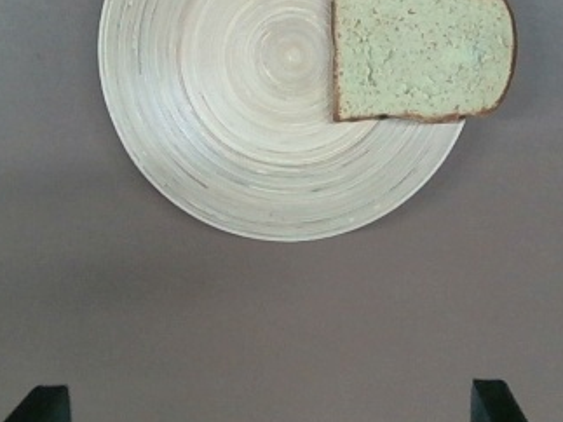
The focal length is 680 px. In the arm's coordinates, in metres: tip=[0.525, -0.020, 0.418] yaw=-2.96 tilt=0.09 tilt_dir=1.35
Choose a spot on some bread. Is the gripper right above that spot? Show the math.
Bread: at (420, 47)
Going straight down, the gripper lands at: (322, 132)
Offset right in the picture ~ 0.079 m
Offset up in the picture ~ 0.070 m
Picture right, in the arm's axes = (cos(yaw), sin(yaw)) = (cos(-2.96), sin(-2.96)) = (-0.984, -0.181)
Picture up, in the arm's axes = (-sin(yaw), cos(yaw)) = (0.181, -0.984)
Move = offset right * picture right + offset up * picture up = 0.079 * (-0.984, -0.181) + 0.070 * (0.181, -0.984) = (-0.065, -0.083) m
Goal = tip + move = (0.525, -0.020) + (-0.065, -0.083) = (0.460, -0.103) m
Distance to move = sqrt((-0.065)**2 + (-0.083)**2) = 0.105 m
Lined up (within 0.02 m)? 0.105 >= 0.02, so no
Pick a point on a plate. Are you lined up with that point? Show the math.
Plate: at (223, 61)
Going straight down, the gripper lands at: (322, 132)
Offset right in the picture ~ -0.080 m
Offset up in the picture ~ 0.061 m
Picture right, in the arm's axes = (cos(yaw), sin(yaw)) = (cos(-2.96), sin(-2.96)) = (-0.984, -0.181)
Picture up, in the arm's axes = (-sin(yaw), cos(yaw)) = (0.181, -0.984)
Move = offset right * picture right + offset up * picture up = -0.080 * (-0.984, -0.181) + 0.061 * (0.181, -0.984) = (0.090, -0.046) m
Goal = tip + move = (0.525, -0.020) + (0.090, -0.046) = (0.615, -0.066) m
Distance to move = sqrt(0.090**2 + (-0.046)**2) = 0.101 m
Lined up (within 0.02 m)? 0.101 >= 0.02, so no
